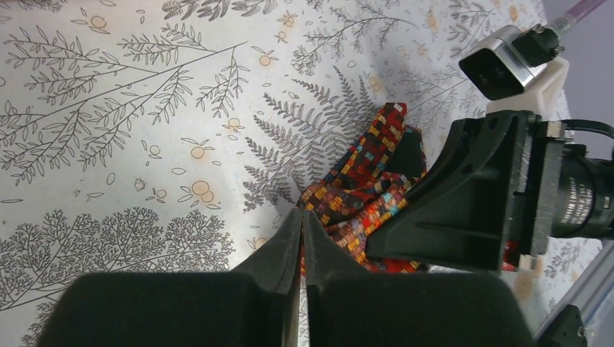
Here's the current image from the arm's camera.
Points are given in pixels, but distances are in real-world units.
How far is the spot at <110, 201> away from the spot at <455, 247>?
217 mm

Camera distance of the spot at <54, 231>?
172 mm

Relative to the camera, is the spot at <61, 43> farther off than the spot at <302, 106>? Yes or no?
no

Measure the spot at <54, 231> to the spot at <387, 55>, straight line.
293 mm

